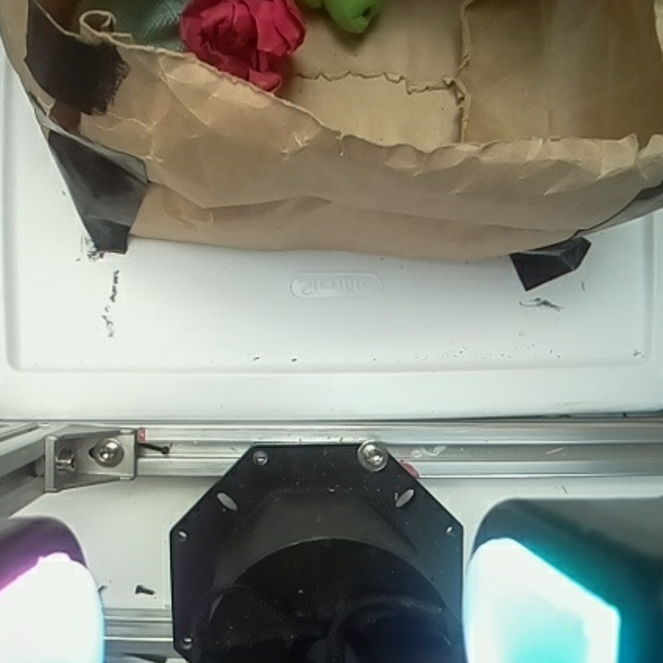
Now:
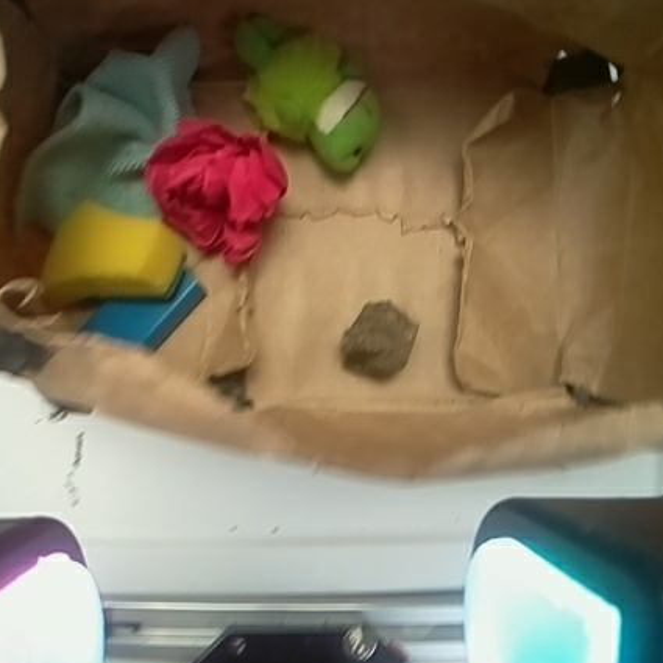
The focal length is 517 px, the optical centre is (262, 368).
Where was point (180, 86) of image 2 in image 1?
out of view
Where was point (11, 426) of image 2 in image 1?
[53, 266]
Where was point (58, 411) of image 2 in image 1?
[96, 250]
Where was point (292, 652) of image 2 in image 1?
[310, 466]
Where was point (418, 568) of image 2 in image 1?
[425, 394]
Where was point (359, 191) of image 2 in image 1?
[368, 55]
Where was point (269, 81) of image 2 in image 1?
out of view
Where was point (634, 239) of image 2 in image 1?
[613, 87]
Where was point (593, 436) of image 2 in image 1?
[570, 148]
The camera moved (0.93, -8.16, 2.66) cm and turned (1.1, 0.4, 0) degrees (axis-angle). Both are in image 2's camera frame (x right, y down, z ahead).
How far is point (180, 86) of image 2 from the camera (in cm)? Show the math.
In image 1: out of view, so can't triangulate
Depth by eye ≈ 23.3 cm
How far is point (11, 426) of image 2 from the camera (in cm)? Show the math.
In image 1: (53, 266)
Lens distortion: small
Corrected for the turn = (53, 266) rotated by (-1.1, -0.4, 0) degrees = (50, 276)
Shift in y = 276 − 426 = -150 px
Pixels from centre = 276 − 368 = -92 px
Depth = (focal length × move down − pixels from centre × move ahead) / shift = (517 × (-8.16) − (-92) × 2.66) / (-150) = (-4218.72 − (-244.72)) / (-150) = -3974 / (-150) = 26.5 cm
